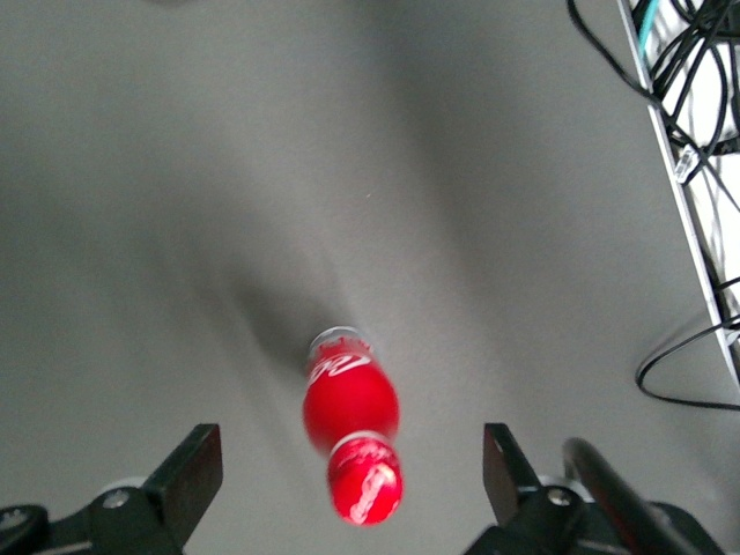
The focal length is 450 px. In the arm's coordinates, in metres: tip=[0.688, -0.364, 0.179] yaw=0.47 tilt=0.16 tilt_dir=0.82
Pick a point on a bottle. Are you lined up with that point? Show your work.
Bottle: at (350, 405)
Going straight down, the gripper lands at: (337, 383)
Error right in the picture ≈ 0.005 m
Error up in the picture ≈ -0.006 m
Picture right, in the arm's axes = (cos(yaw), sin(yaw)) = (cos(0.47), sin(0.47)) = (0.892, 0.453)
Picture up, in the arm's axes = (-sin(yaw), cos(yaw)) = (-0.453, 0.892)
Move = error right · picture right + error up · picture up = 0.005 · (0.892, 0.453) + (-0.006) · (-0.453, 0.892) = (0.007, -0.003) m
Goal = tip + move = (0.688, -0.364) + (0.007, -0.003) = (0.695, -0.367) m
Distance to move = √(0.007² + (-0.003)²) = 0.008 m
Lined up (within 0.02 m)? 0.008 < 0.02, so yes
